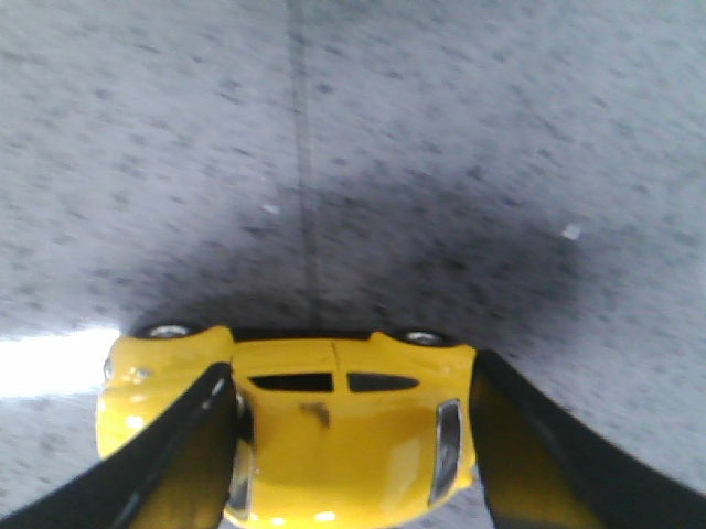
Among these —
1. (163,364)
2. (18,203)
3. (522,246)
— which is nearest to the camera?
(163,364)

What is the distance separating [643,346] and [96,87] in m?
0.18

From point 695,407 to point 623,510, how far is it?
0.14m

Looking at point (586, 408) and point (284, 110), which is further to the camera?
point (586, 408)

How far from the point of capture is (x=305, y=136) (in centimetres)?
15.2

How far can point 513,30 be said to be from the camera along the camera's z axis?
0.16 m

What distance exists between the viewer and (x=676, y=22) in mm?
162

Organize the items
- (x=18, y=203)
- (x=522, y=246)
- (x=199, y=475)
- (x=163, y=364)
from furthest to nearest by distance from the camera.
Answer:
(x=522, y=246) → (x=18, y=203) → (x=163, y=364) → (x=199, y=475)

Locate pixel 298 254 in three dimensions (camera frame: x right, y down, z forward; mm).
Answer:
(-15, 1, 155)

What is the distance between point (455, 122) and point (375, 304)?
0.06 metres

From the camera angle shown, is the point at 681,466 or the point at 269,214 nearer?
the point at 269,214

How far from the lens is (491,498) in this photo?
0.10m

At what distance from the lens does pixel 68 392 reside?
0.495 ft

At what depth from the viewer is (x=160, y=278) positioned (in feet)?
0.49

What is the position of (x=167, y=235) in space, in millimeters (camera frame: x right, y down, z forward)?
(-50, -5, 150)

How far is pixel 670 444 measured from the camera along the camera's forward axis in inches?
7.04

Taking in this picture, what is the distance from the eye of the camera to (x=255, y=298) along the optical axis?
155 millimetres

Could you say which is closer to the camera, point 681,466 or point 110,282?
point 110,282

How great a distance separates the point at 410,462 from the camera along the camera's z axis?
0.11 m

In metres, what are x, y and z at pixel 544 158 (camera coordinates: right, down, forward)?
(0.058, -0.028, 0.162)

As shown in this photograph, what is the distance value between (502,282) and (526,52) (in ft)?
0.22

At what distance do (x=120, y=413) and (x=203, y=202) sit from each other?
0.197 ft
